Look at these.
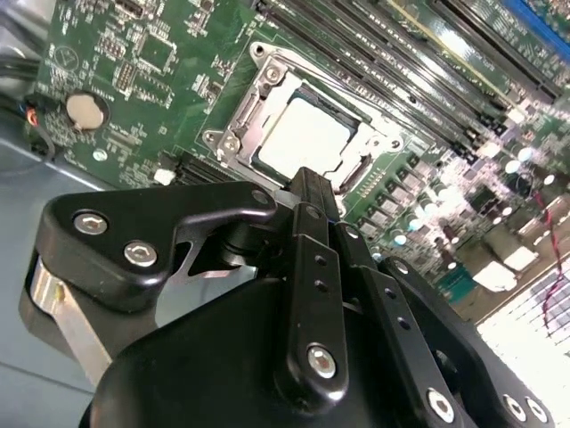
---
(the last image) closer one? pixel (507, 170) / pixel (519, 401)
Pixel (519, 401)
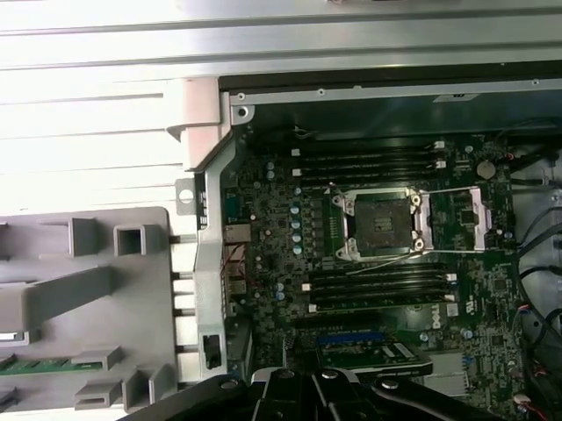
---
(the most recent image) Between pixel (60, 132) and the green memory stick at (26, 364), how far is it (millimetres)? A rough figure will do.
247 millimeters
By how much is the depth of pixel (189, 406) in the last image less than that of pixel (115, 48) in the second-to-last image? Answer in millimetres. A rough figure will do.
94 millimeters
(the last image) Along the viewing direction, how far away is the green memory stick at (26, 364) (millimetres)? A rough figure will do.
353 millimeters
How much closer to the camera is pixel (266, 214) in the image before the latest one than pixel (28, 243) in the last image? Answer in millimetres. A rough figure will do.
261 millimeters
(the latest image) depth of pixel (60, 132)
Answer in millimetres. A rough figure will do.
380 millimeters
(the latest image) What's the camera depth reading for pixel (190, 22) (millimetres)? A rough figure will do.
386 millimeters
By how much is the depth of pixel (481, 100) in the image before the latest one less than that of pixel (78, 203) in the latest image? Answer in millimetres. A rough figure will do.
185 millimeters
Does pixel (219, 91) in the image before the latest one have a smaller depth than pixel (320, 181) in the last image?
Yes
